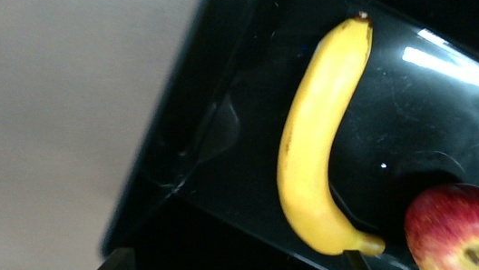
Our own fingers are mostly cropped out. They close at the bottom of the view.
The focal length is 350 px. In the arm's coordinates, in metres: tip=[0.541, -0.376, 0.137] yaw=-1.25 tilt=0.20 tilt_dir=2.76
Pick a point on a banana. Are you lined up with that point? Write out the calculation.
Banana: pixel (316, 158)
Where the gripper would land: (269, 168)
Error right in the image: about 0.038 m
Error up in the image: about 0.023 m
Image right, in the arm's axes = (cos(yaw), sin(yaw)) = (cos(-1.25), sin(-1.25)) = (0.315, -0.949)
Image up, in the arm's axes = (-sin(yaw), cos(yaw)) = (0.949, 0.315)
Move = error right * image right + error up * image up = 0.038 * (0.315, -0.949) + 0.023 * (0.949, 0.315) = (0.034, -0.029) m
Goal = tip + move = (0.541, -0.376) + (0.034, -0.029) = (0.575, -0.405) m
Length of the move = sqrt(0.034^2 + (-0.029)^2) = 0.045 m
Lined up (within 0.02 m)? 0.045 >= 0.02, so no
